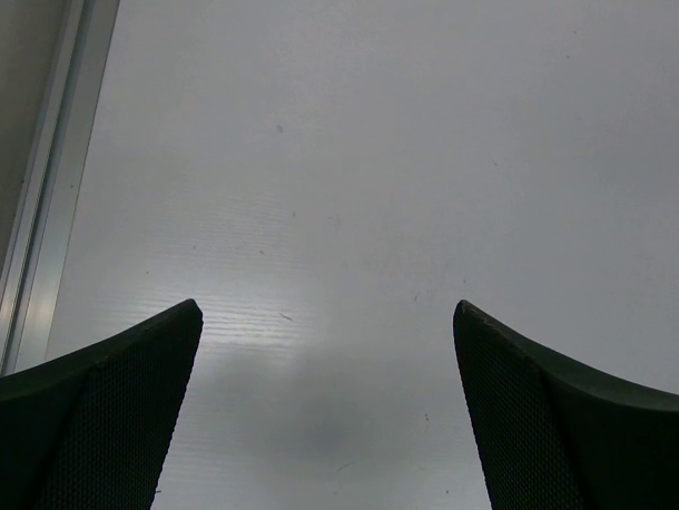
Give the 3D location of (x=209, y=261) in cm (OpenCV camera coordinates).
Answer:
(-10.5, 0.5, 35.6)

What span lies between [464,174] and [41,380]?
39.7 cm

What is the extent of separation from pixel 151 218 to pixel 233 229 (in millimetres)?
65

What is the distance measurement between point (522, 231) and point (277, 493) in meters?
0.32

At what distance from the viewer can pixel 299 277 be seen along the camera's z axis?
14.49 inches

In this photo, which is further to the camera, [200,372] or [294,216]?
[294,216]

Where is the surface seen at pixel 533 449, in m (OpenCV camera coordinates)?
(0.038, 0.038, 0.085)

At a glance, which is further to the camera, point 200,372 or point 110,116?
point 110,116

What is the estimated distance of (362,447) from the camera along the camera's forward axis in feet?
1.15

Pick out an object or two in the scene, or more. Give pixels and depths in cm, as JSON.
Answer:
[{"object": "metal rail", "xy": [41, 233], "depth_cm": 33.7}]

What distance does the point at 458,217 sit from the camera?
410 mm

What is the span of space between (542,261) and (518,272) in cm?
3.0

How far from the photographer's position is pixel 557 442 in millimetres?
75

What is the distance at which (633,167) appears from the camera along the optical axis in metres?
0.47

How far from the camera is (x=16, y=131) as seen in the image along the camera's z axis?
1.134 ft

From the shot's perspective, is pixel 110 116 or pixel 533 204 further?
pixel 533 204

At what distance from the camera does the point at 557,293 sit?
0.41m

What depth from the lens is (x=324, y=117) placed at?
1.326 feet
